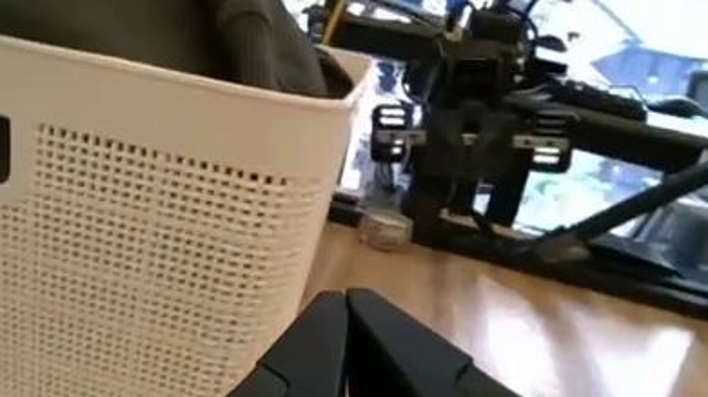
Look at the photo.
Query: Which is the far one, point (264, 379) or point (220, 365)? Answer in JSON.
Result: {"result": "point (220, 365)"}
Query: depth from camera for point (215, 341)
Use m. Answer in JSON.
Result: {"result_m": 0.214}
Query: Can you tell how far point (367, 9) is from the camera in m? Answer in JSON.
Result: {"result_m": 1.310}
